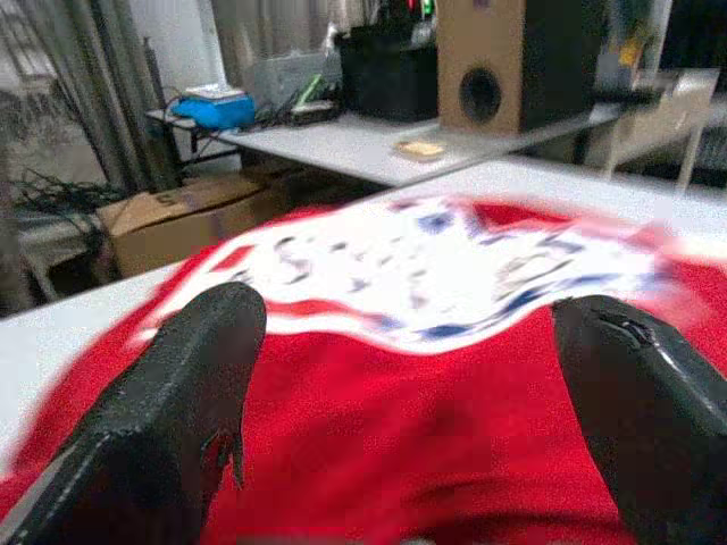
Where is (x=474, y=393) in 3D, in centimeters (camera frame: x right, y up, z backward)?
(3.4, -3.9, -14.8)

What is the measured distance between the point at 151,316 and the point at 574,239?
198 mm

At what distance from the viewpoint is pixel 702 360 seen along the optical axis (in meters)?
0.07

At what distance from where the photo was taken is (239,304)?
0.09 metres

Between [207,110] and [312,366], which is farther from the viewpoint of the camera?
[207,110]

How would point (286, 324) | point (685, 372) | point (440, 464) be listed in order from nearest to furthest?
point (685, 372)
point (440, 464)
point (286, 324)

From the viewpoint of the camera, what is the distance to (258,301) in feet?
0.32

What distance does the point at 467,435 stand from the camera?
0.454ft

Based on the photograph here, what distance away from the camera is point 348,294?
0.19m

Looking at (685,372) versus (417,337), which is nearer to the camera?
(685,372)

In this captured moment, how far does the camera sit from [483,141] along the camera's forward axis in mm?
888

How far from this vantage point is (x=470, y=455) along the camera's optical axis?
0.13 m

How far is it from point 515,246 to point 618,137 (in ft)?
3.50

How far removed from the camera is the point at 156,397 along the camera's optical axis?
0.06m

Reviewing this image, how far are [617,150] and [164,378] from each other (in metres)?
1.28

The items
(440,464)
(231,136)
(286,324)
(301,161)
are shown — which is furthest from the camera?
(231,136)

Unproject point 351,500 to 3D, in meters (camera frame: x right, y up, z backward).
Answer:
(-0.005, -0.068, -0.138)

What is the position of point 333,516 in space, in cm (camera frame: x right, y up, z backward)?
(-1.0, -7.3, -13.8)

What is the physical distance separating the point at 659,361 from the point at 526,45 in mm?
887

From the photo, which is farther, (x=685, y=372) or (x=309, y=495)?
(x=309, y=495)

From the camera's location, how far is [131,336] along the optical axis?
19.0 centimetres

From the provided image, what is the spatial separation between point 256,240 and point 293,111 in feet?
3.53

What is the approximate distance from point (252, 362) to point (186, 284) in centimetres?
12.6
